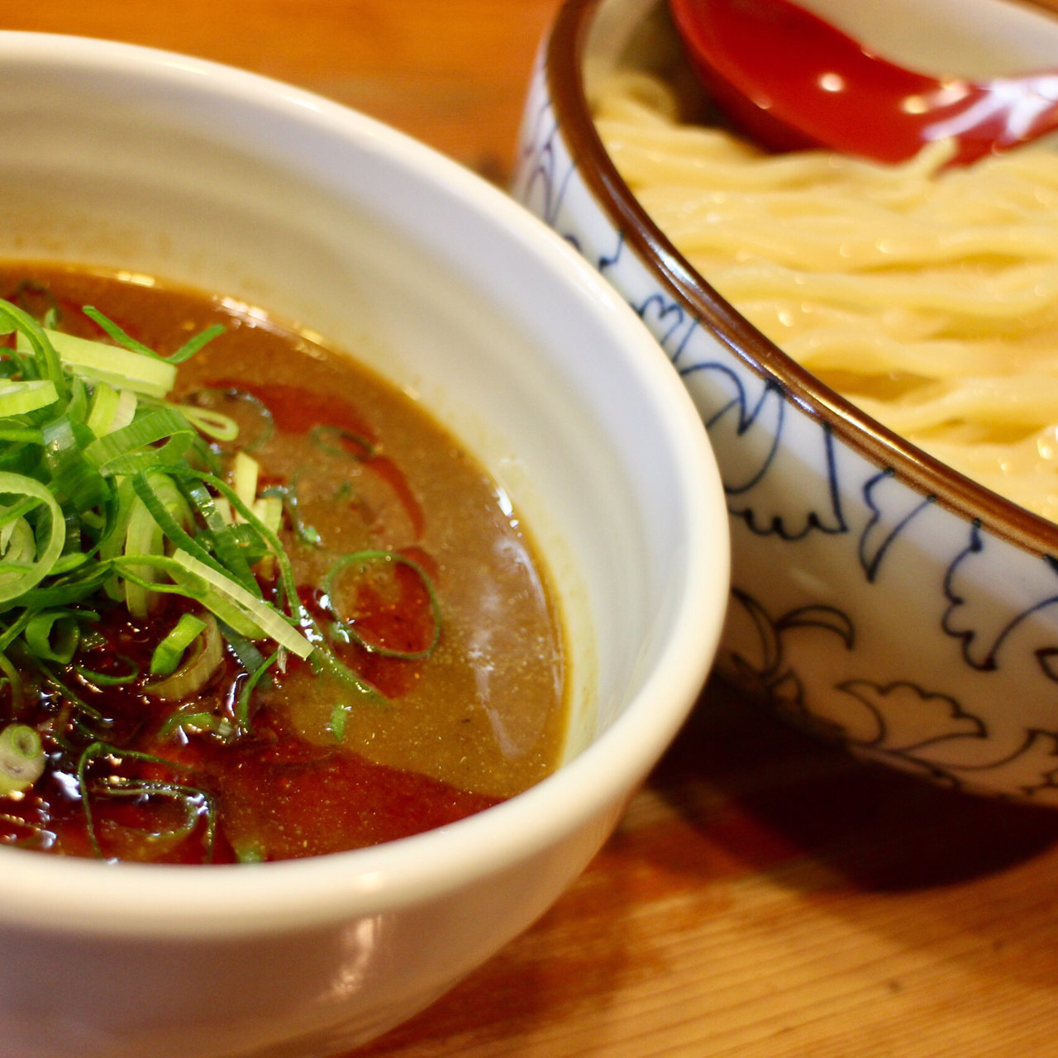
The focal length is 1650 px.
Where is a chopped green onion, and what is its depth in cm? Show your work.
Location: (176, 645)
Edges: (152, 675), (197, 617)
Size in the image = sqrt((197 - 152)^2 + (675 - 617)^2) = 73 px
Actual size ≈ 1.1 cm
Distance = focal length * actual size / size in the image = 1650 * 1.1 / 73 = 24.9 cm
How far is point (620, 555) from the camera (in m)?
0.264
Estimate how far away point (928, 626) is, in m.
0.255
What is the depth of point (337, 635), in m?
0.267
